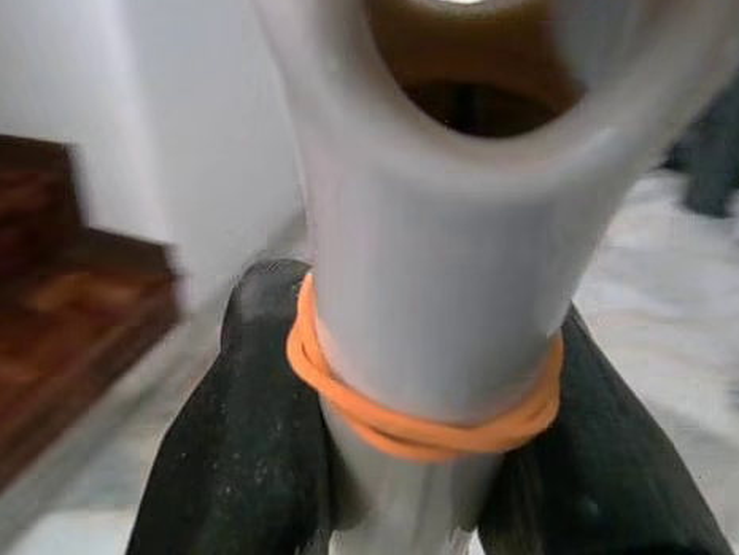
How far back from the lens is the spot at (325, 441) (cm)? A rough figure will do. About 6 cm
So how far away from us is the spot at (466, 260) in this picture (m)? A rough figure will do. About 0.06 m
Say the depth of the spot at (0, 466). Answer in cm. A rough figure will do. About 86 cm
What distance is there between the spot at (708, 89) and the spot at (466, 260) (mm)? About 25 mm
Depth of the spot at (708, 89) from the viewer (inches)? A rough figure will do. About 2 in
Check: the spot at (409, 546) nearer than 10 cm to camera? Yes
